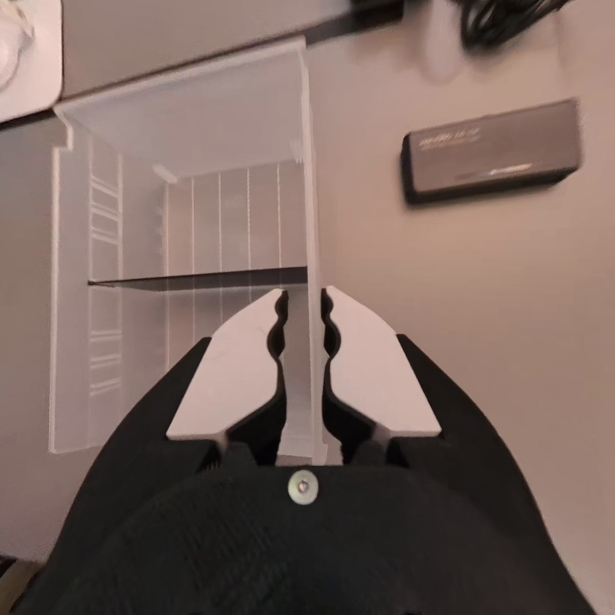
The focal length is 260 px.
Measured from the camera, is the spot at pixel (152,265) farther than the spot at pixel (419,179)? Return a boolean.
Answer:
True
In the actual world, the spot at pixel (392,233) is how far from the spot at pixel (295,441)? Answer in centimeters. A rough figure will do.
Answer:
23 cm.
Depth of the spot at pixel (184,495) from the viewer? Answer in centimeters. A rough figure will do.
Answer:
5 cm.
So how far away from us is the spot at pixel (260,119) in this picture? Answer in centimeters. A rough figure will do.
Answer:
23 cm.
